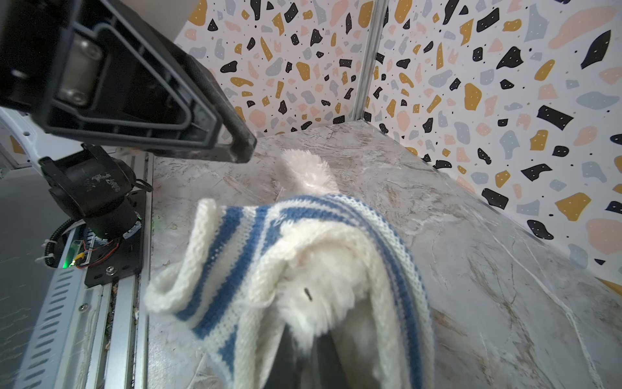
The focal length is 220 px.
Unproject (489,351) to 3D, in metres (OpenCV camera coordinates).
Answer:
(0.253, 0.206, 0.302)

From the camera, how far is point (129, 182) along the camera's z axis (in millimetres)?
347

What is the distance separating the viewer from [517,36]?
0.452m

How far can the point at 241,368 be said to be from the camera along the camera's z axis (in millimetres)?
76

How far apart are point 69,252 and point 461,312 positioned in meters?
0.641

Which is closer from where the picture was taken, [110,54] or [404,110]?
[110,54]

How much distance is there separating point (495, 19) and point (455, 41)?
3.24 inches

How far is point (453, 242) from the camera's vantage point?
438mm

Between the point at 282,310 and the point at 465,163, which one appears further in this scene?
the point at 465,163

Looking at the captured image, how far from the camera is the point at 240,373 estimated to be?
7.6 cm

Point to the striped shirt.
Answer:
(242, 236)

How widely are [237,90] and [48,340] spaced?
0.610 meters

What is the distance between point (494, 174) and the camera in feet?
1.769

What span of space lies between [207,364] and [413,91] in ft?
2.558

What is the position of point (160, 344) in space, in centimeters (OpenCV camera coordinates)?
(-18.8, 18.4, 28.2)

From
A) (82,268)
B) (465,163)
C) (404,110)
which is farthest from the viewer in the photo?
(404,110)

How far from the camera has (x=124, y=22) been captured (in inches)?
3.75

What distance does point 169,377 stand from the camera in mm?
259
